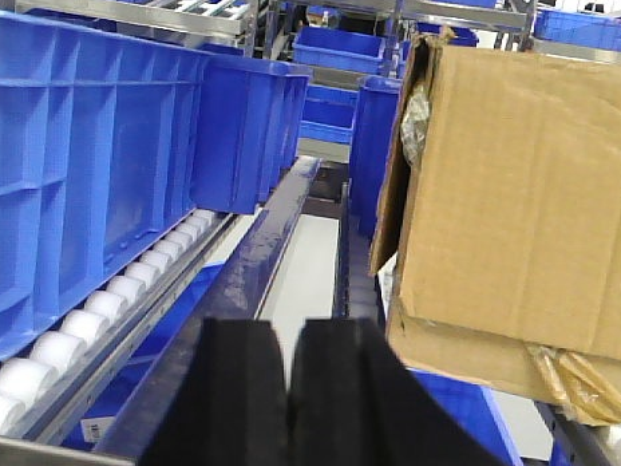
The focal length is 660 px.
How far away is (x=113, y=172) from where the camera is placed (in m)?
0.44

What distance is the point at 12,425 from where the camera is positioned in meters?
0.31

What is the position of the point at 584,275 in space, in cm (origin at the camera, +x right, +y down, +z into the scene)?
(14.7, 2.2, 37.3)

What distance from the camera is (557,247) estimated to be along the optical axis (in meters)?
0.37

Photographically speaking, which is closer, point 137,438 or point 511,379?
point 137,438

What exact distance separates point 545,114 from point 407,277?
116 mm

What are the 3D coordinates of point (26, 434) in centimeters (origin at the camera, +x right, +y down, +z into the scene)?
(-12.8, 9.1, 31.0)

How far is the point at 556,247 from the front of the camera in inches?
14.67

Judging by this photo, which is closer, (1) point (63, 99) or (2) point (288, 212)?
(1) point (63, 99)

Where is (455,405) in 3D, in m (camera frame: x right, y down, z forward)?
(0.244, 0.288, 1.172)

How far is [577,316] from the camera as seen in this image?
0.38 metres

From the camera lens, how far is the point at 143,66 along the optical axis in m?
0.45

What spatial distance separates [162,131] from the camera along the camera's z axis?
0.54 meters

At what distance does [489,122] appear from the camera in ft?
1.20

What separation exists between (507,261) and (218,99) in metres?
0.38

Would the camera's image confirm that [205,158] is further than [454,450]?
Yes

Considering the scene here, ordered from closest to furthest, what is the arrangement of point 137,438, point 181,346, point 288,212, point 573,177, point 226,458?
point 226,458, point 137,438, point 181,346, point 573,177, point 288,212

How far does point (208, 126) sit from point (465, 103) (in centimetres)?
36.2

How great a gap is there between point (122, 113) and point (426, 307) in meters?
0.23

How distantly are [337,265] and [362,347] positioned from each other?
546 millimetres

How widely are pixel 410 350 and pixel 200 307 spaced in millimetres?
127

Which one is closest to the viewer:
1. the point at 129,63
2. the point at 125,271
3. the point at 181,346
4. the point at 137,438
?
the point at 137,438

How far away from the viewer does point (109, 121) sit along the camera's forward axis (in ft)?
1.32
